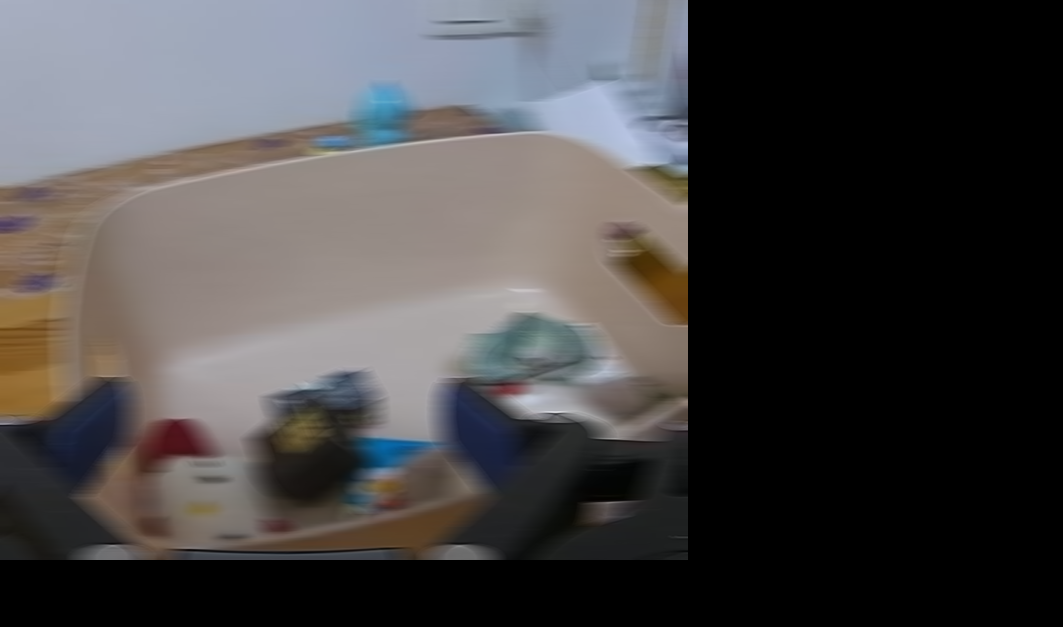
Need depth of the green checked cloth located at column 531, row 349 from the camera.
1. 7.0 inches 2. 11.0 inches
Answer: 2. 11.0 inches
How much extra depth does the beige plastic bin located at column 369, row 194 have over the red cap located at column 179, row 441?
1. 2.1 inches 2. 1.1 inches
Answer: 1. 2.1 inches
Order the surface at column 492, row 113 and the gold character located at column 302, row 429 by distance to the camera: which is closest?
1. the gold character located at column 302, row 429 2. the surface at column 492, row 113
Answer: 1. the gold character located at column 302, row 429
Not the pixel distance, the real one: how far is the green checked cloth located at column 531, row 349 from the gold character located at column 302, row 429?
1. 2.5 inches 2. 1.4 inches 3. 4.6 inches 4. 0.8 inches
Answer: 3. 4.6 inches
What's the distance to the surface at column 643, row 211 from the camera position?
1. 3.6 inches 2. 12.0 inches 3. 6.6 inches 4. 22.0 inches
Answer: 2. 12.0 inches
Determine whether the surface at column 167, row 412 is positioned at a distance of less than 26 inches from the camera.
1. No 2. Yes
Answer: 2. Yes
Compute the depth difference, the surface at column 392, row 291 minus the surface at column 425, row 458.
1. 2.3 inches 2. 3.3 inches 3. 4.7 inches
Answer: 3. 4.7 inches
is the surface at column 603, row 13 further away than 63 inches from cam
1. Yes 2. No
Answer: 2. No
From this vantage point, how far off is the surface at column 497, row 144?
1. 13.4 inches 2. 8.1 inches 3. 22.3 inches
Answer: 1. 13.4 inches
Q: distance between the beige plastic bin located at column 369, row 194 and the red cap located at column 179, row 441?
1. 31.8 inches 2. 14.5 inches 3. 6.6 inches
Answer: 3. 6.6 inches
